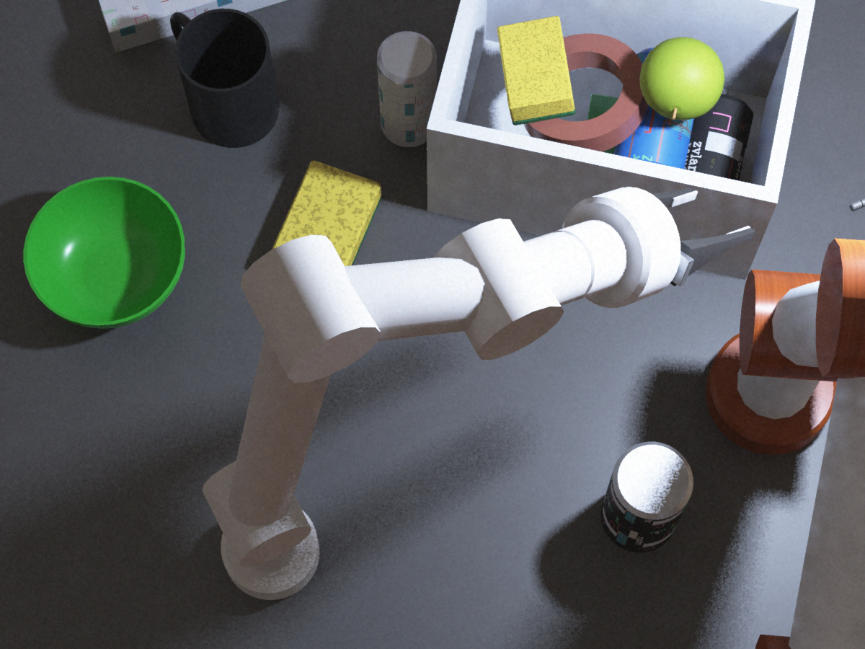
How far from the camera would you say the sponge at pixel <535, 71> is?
I'd estimate 1.6 m.
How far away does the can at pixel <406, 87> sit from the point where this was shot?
Estimated at 1.6 m.
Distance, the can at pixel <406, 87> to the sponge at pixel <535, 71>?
I get 0.1 m.
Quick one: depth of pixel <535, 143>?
Roughly 1.6 m from the viewpoint.
